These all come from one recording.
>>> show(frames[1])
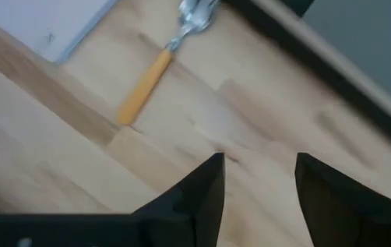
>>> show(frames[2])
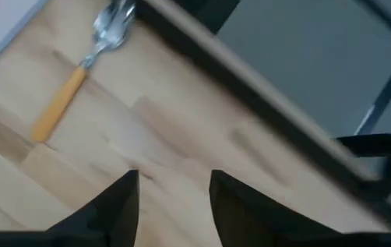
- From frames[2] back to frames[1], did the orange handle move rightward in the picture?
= yes
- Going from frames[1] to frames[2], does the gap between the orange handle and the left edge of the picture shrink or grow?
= shrink
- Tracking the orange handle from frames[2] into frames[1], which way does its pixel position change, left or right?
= right
